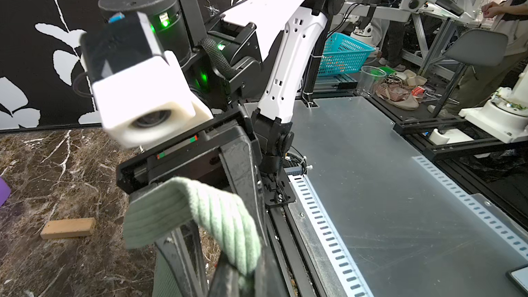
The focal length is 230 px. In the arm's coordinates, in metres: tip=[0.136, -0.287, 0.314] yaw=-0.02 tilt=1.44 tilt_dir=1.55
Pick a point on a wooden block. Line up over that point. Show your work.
Wooden block: at (65, 228)
Spot straight below the gripper: (247, 256)
Gap right in the image ≈ -0.299 m
Gap up in the image ≈ 0.184 m
Image right, in the arm's axes = (cos(yaw), sin(yaw)) = (cos(-0.02), sin(-0.02)) = (1.000, -0.020)
Image up, in the arm's axes = (-sin(yaw), cos(yaw)) = (0.020, 1.000)
Move = gap right × image right + gap up × image up = -0.299 × (1.000, -0.020) + 0.184 × (0.020, 1.000) = (-0.295, 0.190) m
Target = tip + move = (0.136, -0.287) + (-0.295, 0.190) = (-0.159, -0.097) m
Length of the move = √((-0.295)² + 0.190²) = 0.351 m
Lined up before the move (within 0.02 m)? 0.351 ≥ 0.02, so no
